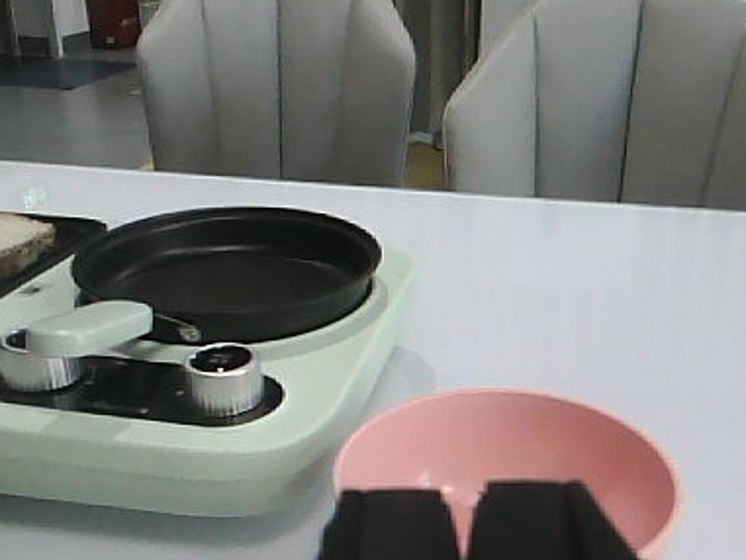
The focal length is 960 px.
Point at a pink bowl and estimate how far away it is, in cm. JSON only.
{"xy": [453, 443], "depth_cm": 42.3}
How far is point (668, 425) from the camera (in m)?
0.525
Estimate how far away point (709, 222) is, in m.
0.856
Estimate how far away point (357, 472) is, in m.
0.381
